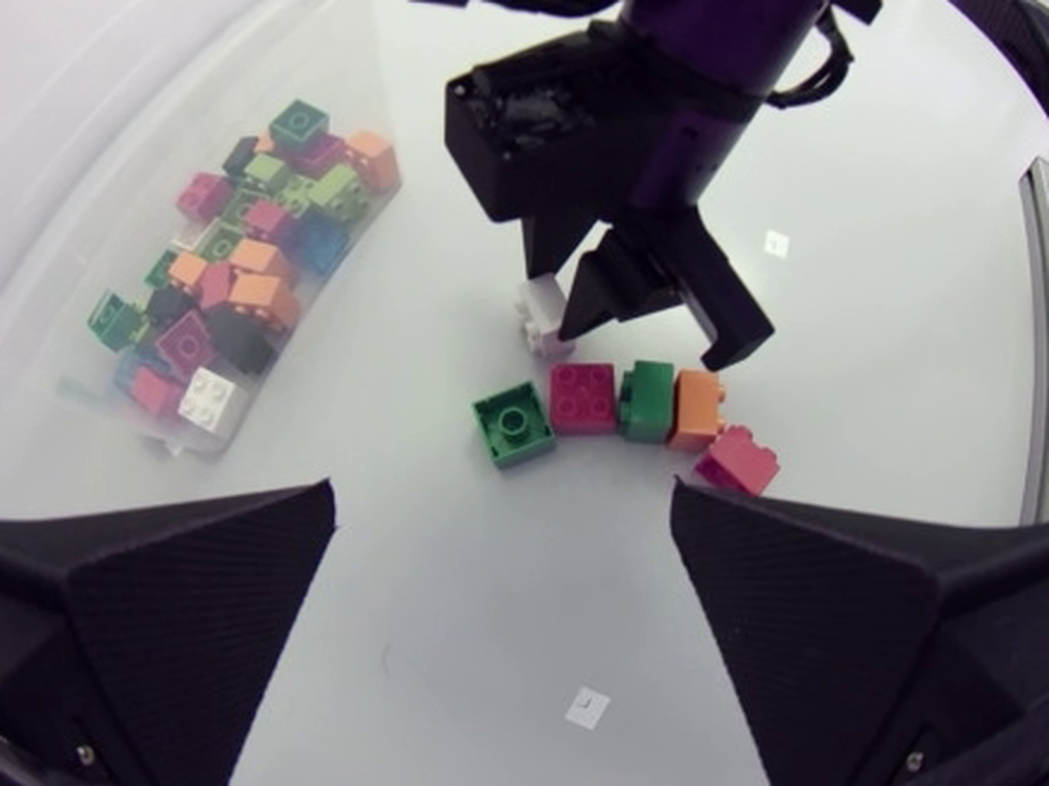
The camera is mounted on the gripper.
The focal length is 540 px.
Query: Please work out how wide the pink brick seen at 584,407 is. Round it.
Result: 0.03 m.
Query: Could you estimate how far the green brick seen at 510,412 is from the camera? Round it.
Result: 0.26 m.
Query: Checking: how far is the pink brick seen at 584,407 from the green brick seen at 510,412? Round it.
Result: 0.04 m.
